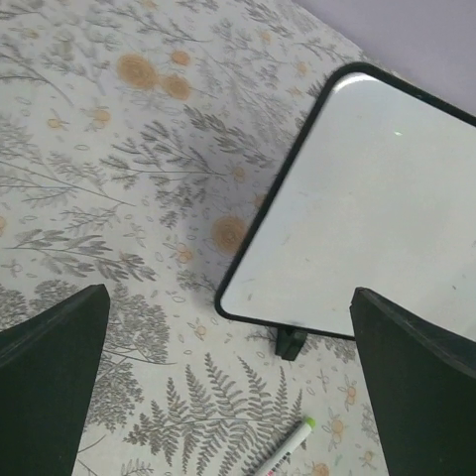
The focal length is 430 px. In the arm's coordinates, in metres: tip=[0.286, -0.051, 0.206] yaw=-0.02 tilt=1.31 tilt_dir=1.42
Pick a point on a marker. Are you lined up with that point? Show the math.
Marker: at (296, 438)
Where the gripper would land if lowered vertically: (111, 362)
Offset right in the picture: about 0.155 m
Offset up in the picture: about -0.052 m
Picture right, in the arm's axes = (cos(yaw), sin(yaw)) = (cos(-0.02), sin(-0.02)) = (1.000, -0.020)
Picture up, in the arm's axes = (-sin(yaw), cos(yaw)) = (0.020, 1.000)
Move = offset right * picture right + offset up * picture up = 0.155 * (1.000, -0.020) + (-0.052) * (0.020, 1.000) = (0.154, -0.055) m
Target = tip + move = (0.286, -0.051) + (0.154, -0.055) = (0.440, -0.106) m
Distance to move = sqrt(0.154^2 + (-0.055)^2) = 0.164 m
Lined up (within 0.02 m)? 0.164 >= 0.02, so no
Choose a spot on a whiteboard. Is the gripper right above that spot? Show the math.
Whiteboard: at (420, 210)
Where the gripper would land if lowered vertically: (111, 362)
Offset right in the picture: about 0.186 m
Offset up in the picture: about 0.106 m
Picture right, in the arm's axes = (cos(yaw), sin(yaw)) = (cos(-0.02), sin(-0.02)) = (1.000, -0.020)
Picture up, in the arm's axes = (-sin(yaw), cos(yaw)) = (0.020, 1.000)
Move = offset right * picture right + offset up * picture up = 0.186 * (1.000, -0.020) + 0.106 * (0.020, 1.000) = (0.188, 0.102) m
Target = tip + move = (0.286, -0.051) + (0.188, 0.102) = (0.474, 0.051) m
Distance to move = sqrt(0.188^2 + 0.102^2) = 0.214 m
Lined up (within 0.02 m)? 0.214 >= 0.02, so no
